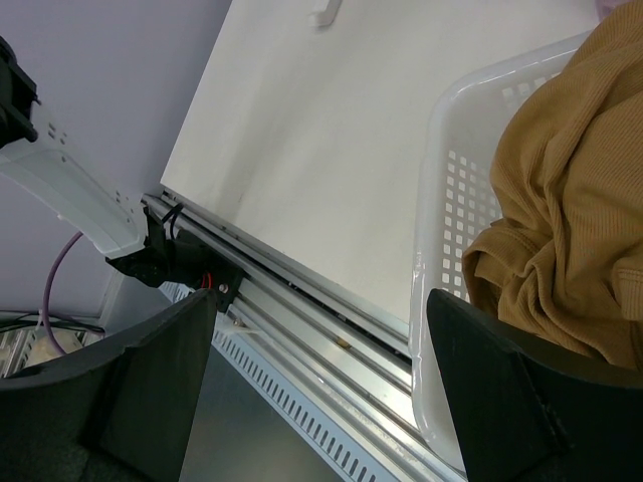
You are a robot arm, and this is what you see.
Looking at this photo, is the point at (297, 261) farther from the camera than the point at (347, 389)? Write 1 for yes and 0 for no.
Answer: 1
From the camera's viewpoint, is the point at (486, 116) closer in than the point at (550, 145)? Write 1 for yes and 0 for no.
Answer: 0
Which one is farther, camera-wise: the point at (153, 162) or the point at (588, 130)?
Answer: The point at (153, 162).
